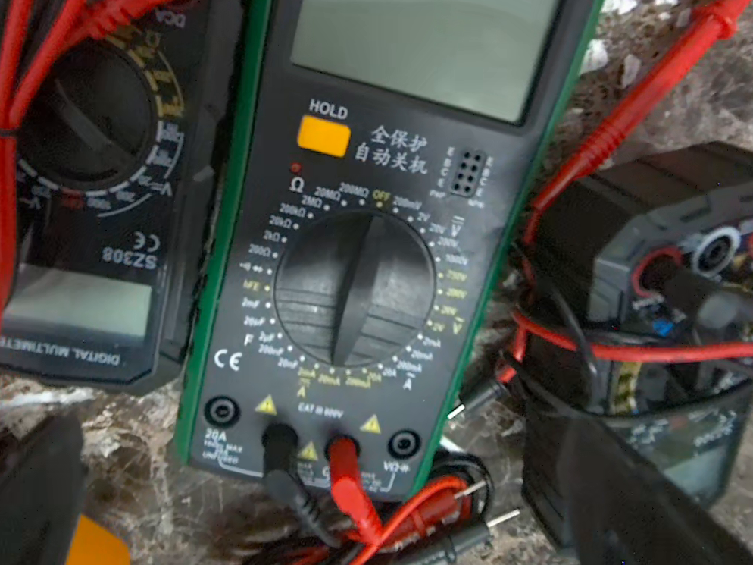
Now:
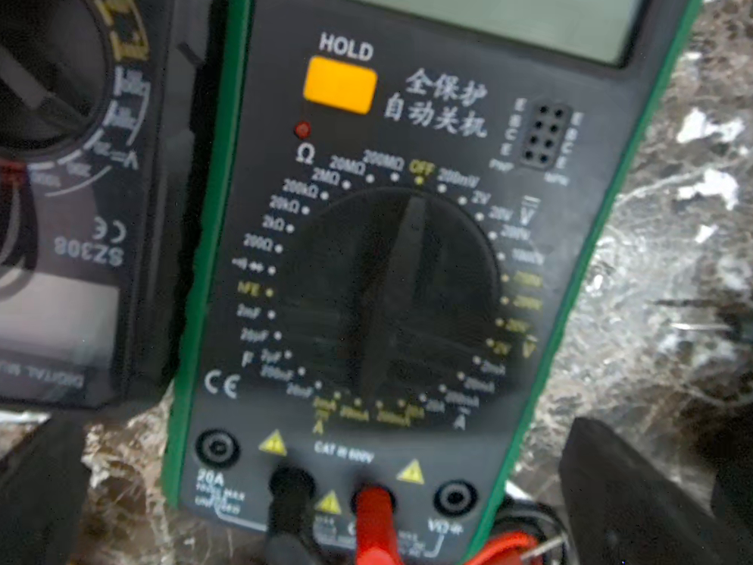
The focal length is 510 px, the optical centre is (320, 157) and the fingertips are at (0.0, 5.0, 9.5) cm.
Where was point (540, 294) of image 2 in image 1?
[465, 287]
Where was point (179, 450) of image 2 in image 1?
[191, 414]
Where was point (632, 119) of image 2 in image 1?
[527, 162]
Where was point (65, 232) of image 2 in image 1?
[111, 243]
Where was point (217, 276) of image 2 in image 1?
[227, 276]
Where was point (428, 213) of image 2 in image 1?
[386, 228]
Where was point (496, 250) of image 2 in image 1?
[434, 255]
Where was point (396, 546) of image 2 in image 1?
[360, 482]
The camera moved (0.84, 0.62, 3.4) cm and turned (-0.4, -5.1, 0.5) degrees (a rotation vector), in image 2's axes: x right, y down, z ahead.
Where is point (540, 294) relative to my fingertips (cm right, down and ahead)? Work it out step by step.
Same point in image 1: (465, 287)
Lens distortion: small
With the camera's turn undone = (465, 287) rotated by (0.4, 5.1, -0.5) degrees = (516, 286)
Shift in x = 516 - 540 = -24 px
Pixels from centre = 516 - 320 = 196 px
Depth = (focal length * move right - pixels from centre * move ahead) / shift = (510 * 0.84 - 196 * 3.4) / (-24) = (428.4 - 666.4) / (-24) = -238 / (-24) = 9.9 cm
Right of the camera: about 4.3 cm
Down from the camera: about 2.5 cm
From the fingertips = (right, down, depth) - fingertips = (4.3, 2.5, 9.9) - (0.0, 5.0, 9.5) = (4.3, -2.5, 0.4) cm
Is that point where the fingertips would close? no
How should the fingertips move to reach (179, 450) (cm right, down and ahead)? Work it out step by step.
Same point in image 1: (191, 414)
Lens distortion: small
With the camera's turn undone = (191, 414) rotated by (0.4, 5.1, -0.5) degrees = (241, 406)
Shift in x = 241 - 179 = 62 px
Pixels from centre = 241 - 320 = -79 px
Depth = (focal length * move right - pixels from centre * move ahead) / shift = (510 * 0.84 - (-79) * 3.4) / 62 = (428.4 - (-268.6)) / 62 = 697 / 62 = 11.2 cm
Right of the camera: about -3.1 cm
Down from the camera: about 6.0 cm
From the fingertips = (right, down, depth) - fingertips = (-3.1, 6.0, 11.2) - (0.0, 5.0, 9.5) = (-3.1, 1.0, 1.7) cm
Is that point where the fingertips would close? maybe
